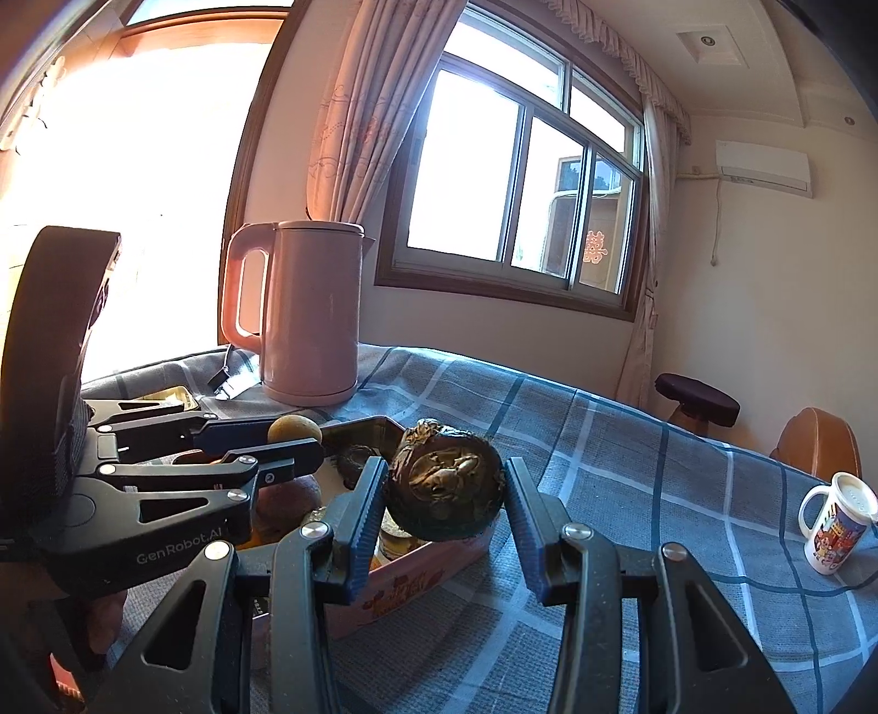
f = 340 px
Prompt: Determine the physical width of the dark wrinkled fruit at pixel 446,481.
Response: Around 4.0 centimetres.

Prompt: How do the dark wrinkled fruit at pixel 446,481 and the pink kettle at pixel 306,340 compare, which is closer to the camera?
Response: The dark wrinkled fruit.

